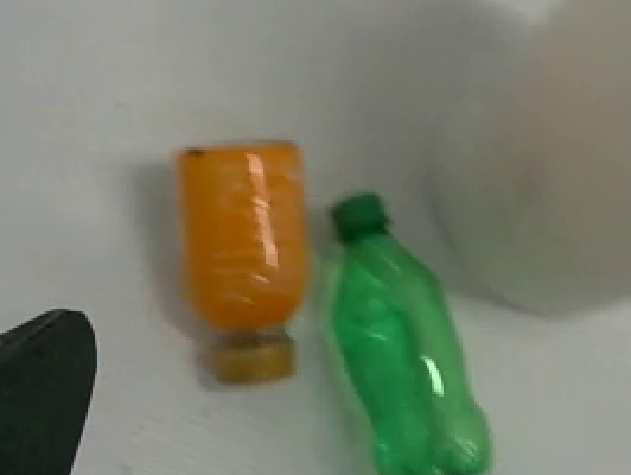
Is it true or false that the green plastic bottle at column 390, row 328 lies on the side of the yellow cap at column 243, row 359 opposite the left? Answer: true
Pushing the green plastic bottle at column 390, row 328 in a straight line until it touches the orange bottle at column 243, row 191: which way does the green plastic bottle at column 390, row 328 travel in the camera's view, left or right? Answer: left
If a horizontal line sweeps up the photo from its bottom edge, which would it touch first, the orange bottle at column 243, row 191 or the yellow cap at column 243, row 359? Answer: the yellow cap
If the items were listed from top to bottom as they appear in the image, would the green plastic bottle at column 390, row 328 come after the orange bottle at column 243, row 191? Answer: yes
